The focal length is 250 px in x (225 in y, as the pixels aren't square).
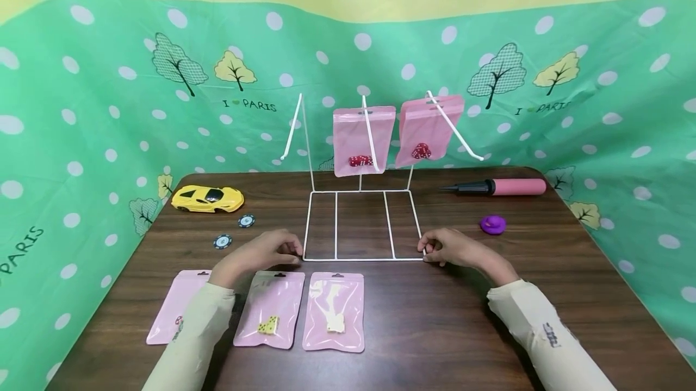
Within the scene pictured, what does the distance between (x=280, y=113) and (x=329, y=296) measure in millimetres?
425

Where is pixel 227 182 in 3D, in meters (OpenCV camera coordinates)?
(-0.318, -0.045, 0.723)

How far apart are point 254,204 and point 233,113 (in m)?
0.244

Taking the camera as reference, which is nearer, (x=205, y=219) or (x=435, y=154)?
(x=435, y=154)

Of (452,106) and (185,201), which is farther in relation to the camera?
(185,201)

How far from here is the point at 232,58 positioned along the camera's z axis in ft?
1.494

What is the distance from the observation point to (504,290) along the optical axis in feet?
1.235

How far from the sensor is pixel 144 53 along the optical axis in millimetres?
466

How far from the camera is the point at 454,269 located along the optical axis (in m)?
0.504

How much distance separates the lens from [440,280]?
49.3cm

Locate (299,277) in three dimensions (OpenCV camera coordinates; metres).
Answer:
(-0.080, 0.181, 0.508)

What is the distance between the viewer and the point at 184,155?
0.682 meters

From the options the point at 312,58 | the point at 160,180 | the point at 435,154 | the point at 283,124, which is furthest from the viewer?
the point at 160,180

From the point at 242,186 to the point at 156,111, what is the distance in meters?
0.266

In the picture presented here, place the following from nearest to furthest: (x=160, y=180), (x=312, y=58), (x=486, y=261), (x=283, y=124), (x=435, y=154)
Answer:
(x=486, y=261), (x=312, y=58), (x=435, y=154), (x=283, y=124), (x=160, y=180)

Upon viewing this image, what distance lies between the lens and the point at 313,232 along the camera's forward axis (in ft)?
1.912

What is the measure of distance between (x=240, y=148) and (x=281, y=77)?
0.834ft

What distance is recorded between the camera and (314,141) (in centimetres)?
61.1

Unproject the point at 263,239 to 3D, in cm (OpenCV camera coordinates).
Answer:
(-13.1, 8.3, 43.8)

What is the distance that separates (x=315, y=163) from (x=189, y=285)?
0.418 m

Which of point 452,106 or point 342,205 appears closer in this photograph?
point 452,106

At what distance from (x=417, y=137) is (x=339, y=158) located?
14.9 centimetres

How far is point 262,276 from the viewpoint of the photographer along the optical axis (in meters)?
0.513
